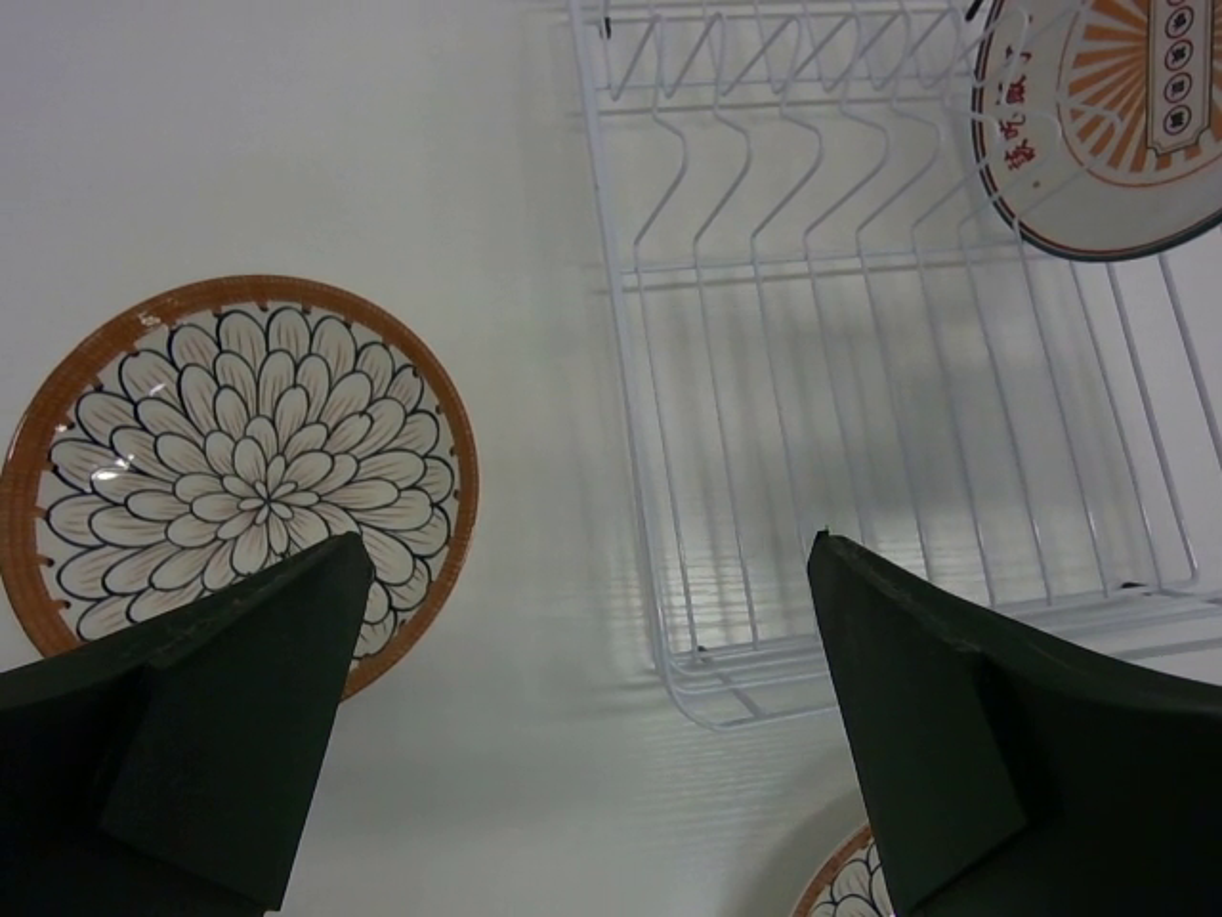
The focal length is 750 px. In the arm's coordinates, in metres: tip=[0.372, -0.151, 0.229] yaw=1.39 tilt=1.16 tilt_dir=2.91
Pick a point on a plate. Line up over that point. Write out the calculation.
Plate: at (239, 421)
Spot straight below the gripper: (552, 627)
Error right in the picture ≈ -0.153 m
Error up in the picture ≈ 0.096 m
Picture right, in the arm's axes = (cos(yaw), sin(yaw)) = (cos(1.39), sin(1.39)) = (0.180, 0.984)
Picture up, in the arm's axes = (-sin(yaw), cos(yaw)) = (-0.984, 0.180)
Move = error right × picture right + error up × picture up = -0.153 × (0.180, 0.984) + 0.096 × (-0.984, 0.180) = (-0.122, -0.133) m
Goal = tip + move = (0.372, -0.151) + (-0.122, -0.133) = (0.250, -0.284) m
Length of the move = √((-0.122)² + (-0.133)²) = 0.180 m
Lined up before moving (within 0.02 m)? 0.180 ≥ 0.02, so no
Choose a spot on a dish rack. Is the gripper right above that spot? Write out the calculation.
Dish rack: at (854, 358)
Spot straight below the gripper: (552, 627)
Error right in the picture ≈ 0.160 m
Error up in the picture ≈ 0.141 m
Picture right, in the arm's axes = (cos(yaw), sin(yaw)) = (cos(1.39), sin(1.39)) = (0.180, 0.984)
Picture up, in the arm's axes = (-sin(yaw), cos(yaw)) = (-0.984, 0.180)
Move = error right × picture right + error up × picture up = 0.160 × (0.180, 0.984) + 0.141 × (-0.984, 0.180) = (-0.110, 0.183) m
Goal = tip + move = (0.372, -0.151) + (-0.110, 0.183) = (0.262, 0.032) m
Length of the move = √((-0.110)² + 0.183²) = 0.214 m
Lined up (within 0.02 m)? 0.214 ≥ 0.02, so no
